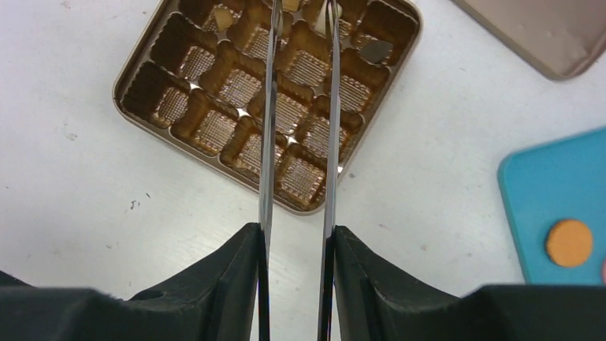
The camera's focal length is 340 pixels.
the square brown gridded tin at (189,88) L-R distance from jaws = left: 9.4 centimetres
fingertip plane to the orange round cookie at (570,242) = 7.7 centimetres
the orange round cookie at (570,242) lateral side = right
